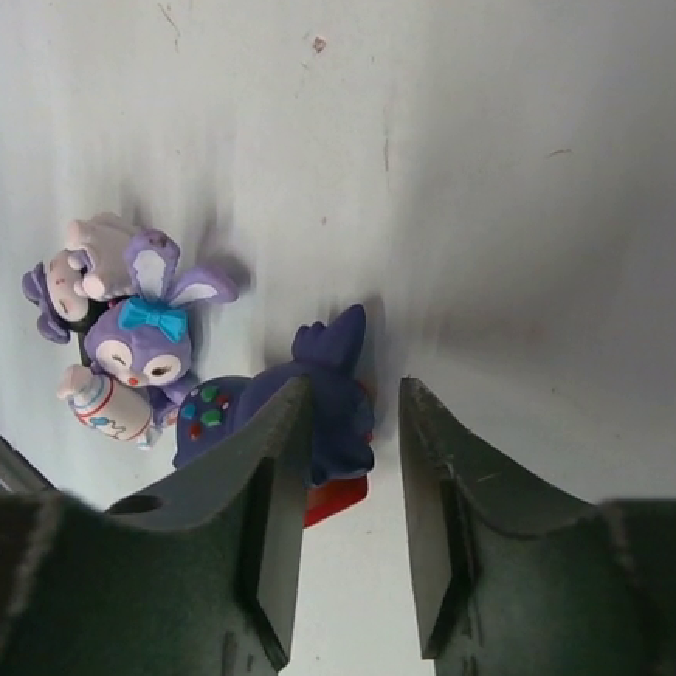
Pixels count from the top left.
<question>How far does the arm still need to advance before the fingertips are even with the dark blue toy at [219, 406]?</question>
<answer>10 mm</answer>
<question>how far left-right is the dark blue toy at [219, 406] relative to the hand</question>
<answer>left by 39 mm</answer>
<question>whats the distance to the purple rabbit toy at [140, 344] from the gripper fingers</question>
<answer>92 mm</answer>
